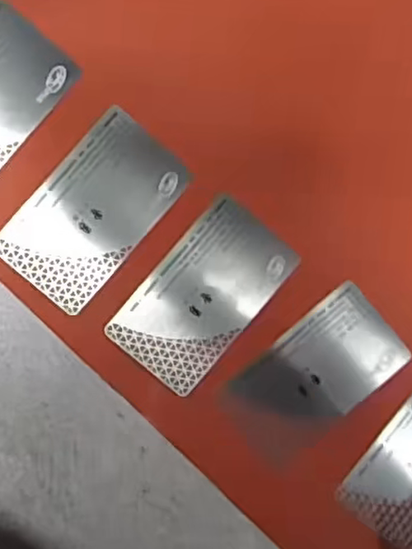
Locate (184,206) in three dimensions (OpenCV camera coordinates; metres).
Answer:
(-0.010, -0.032, 0.292)

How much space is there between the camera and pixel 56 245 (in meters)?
0.29

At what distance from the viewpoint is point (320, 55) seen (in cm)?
27.8

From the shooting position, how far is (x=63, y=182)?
0.29m

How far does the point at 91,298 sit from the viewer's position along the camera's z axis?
0.29m

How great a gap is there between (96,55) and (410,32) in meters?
0.14

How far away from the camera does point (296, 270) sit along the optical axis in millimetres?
297

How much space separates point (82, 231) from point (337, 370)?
0.14 meters

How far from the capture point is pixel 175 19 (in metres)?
0.28

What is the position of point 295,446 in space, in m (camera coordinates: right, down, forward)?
(0.043, 0.084, 0.298)

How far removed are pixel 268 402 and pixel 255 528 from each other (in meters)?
0.07

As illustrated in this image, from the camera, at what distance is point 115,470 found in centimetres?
30.2

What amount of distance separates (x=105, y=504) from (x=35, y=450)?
0.04 meters

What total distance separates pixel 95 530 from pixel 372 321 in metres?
0.17

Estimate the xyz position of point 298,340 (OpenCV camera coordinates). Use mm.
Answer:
(45, 32, 297)

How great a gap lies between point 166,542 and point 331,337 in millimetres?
130

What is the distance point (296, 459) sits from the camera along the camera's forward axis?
29.9 centimetres

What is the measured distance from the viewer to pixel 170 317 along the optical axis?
292 millimetres
